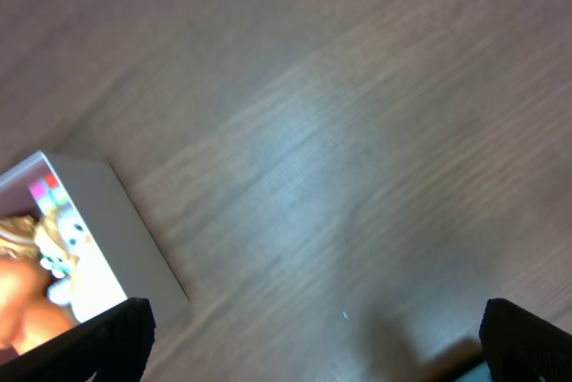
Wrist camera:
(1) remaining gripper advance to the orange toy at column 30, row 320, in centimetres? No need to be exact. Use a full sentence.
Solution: Along where the gripper points, the separation between its tips and the orange toy at column 30, row 320 is 19 centimetres.
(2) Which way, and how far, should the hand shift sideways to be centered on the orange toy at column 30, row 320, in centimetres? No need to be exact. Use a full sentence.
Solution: The left/right displacement of the orange toy at column 30, row 320 relative to the tool tip is 29 centimetres left.
